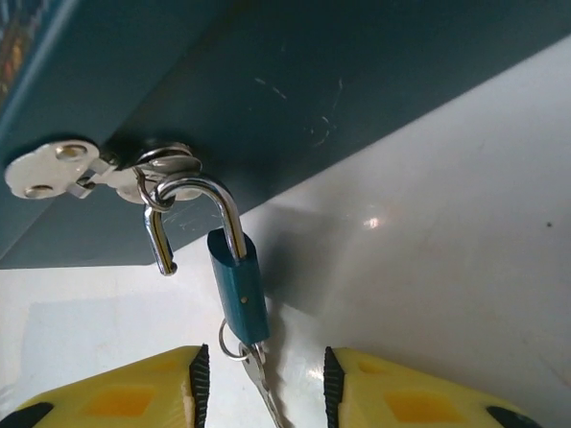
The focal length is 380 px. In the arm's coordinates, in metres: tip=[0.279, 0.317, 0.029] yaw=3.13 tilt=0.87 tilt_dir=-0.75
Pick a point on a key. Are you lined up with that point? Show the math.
Key: pixel (268, 398)
Spot straight below the gripper: (305, 353)
Offset right in the image: about -0.010 m
Offset up in the image: about -0.013 m
Image right, in the arm's axes = (cos(yaw), sin(yaw)) = (cos(3.13), sin(3.13)) = (-1.000, 0.012)
Image up, in the arm's axes = (-sin(yaw), cos(yaw)) = (-0.012, -1.000)
Move = offset right * image right + offset up * image up = -0.010 * (-1.000, 0.012) + (-0.013) * (-0.012, -1.000) = (0.010, 0.013) m
Goal = tip + move = (0.279, 0.317) + (0.010, 0.013) = (0.289, 0.330) m
Length of the move = sqrt(0.010^2 + 0.013^2) = 0.016 m
Lined up (within 0.02 m)? 0.016 < 0.02, so yes
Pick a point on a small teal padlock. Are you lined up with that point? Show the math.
Small teal padlock: pixel (240, 288)
Spot straight below the gripper: (305, 353)
Offset right in the image: about -0.003 m
Offset up in the image: about 0.019 m
Image right, in the arm's axes = (cos(yaw), sin(yaw)) = (cos(3.13), sin(3.13)) = (-1.000, 0.012)
Image up, in the arm's axes = (-sin(yaw), cos(yaw)) = (-0.012, -1.000)
Move = offset right * image right + offset up * image up = -0.003 * (-1.000, 0.012) + 0.019 * (-0.012, -1.000) = (0.003, -0.019) m
Goal = tip + move = (0.279, 0.317) + (0.003, -0.019) = (0.282, 0.298) m
Length of the move = sqrt(0.003^2 + (-0.019)^2) = 0.019 m
Lined up (within 0.02 m)? 0.019 < 0.02, so yes
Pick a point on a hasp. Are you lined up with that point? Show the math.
Hasp: pixel (62, 168)
Spot straight below the gripper: (305, 353)
Offset right in the image: about -0.003 m
Offset up in the image: about 0.042 m
Image right, in the arm's axes = (cos(yaw), sin(yaw)) = (cos(3.13), sin(3.13)) = (-1.000, 0.012)
Image up, in the arm's axes = (-sin(yaw), cos(yaw)) = (-0.012, -1.000)
Move = offset right * image right + offset up * image up = -0.003 * (-1.000, 0.012) + 0.042 * (-0.012, -1.000) = (0.002, -0.042) m
Goal = tip + move = (0.279, 0.317) + (0.002, -0.042) = (0.281, 0.275) m
Length of the move = sqrt(0.002^2 + (-0.042)^2) = 0.042 m
Lined up (within 0.02 m)? 0.042 >= 0.02, so no
